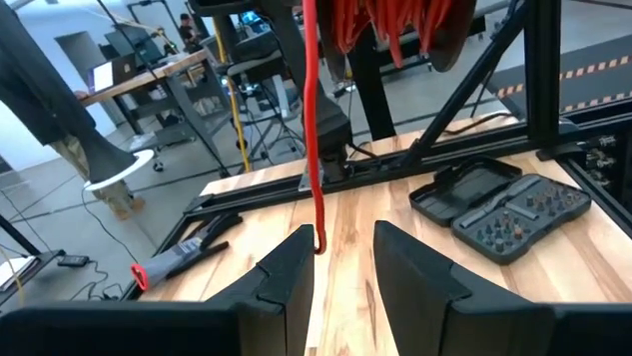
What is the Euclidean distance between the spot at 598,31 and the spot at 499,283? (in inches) 145
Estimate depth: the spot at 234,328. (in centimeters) 3
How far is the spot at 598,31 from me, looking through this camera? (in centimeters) 287
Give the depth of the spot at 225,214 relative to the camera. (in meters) 0.71
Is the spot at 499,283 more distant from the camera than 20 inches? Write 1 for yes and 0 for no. 0
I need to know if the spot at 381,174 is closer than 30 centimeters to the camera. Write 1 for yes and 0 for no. 0
